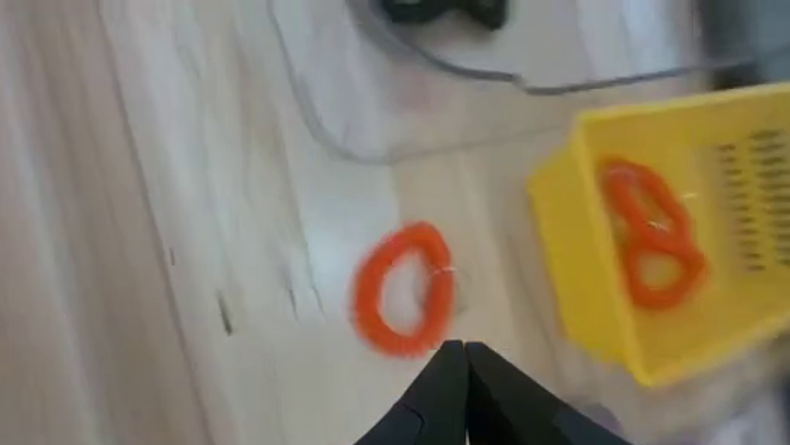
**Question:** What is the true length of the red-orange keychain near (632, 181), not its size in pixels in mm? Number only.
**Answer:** 77

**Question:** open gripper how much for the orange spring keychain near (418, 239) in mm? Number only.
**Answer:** 43

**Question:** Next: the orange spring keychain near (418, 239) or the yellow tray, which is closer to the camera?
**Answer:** orange spring keychain

